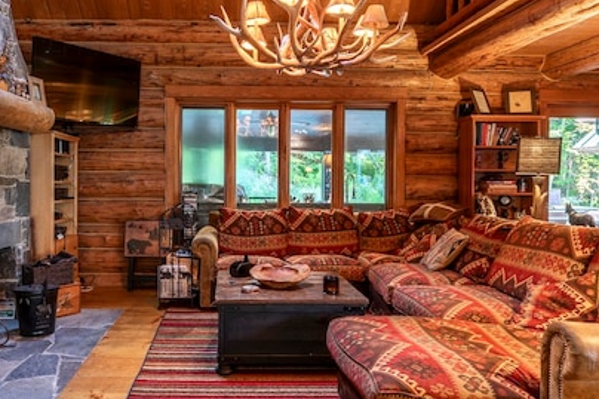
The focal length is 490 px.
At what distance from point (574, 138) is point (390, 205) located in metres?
2.20

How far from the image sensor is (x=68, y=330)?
11.8 feet

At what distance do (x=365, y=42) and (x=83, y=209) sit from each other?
340 centimetres

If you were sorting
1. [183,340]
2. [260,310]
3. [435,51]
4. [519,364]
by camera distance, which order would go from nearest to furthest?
1. [519,364]
2. [260,310]
3. [183,340]
4. [435,51]

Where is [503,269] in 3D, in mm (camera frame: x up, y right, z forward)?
(-460, 1331, 3446)

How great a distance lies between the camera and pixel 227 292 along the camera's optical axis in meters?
3.00

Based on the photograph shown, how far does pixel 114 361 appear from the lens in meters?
3.05

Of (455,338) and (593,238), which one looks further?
(593,238)

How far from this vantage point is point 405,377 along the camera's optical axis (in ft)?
6.20

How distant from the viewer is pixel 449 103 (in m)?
5.51

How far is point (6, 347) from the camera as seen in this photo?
3153 mm

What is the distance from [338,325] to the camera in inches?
99.1

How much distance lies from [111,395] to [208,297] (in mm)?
1725

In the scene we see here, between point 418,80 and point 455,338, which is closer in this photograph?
point 455,338

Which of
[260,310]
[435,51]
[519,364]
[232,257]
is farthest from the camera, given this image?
[435,51]

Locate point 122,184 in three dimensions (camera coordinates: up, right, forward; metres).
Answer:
(0.16, -1.89, 5.08)

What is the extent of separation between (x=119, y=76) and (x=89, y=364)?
298 centimetres

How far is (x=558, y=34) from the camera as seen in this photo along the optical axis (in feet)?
15.3

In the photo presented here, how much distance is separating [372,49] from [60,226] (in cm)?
333

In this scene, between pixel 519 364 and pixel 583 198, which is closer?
pixel 519 364

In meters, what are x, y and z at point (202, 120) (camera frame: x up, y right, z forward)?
(0.86, -1.07, 5.33)

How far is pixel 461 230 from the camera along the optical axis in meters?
4.24

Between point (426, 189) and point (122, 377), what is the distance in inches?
149
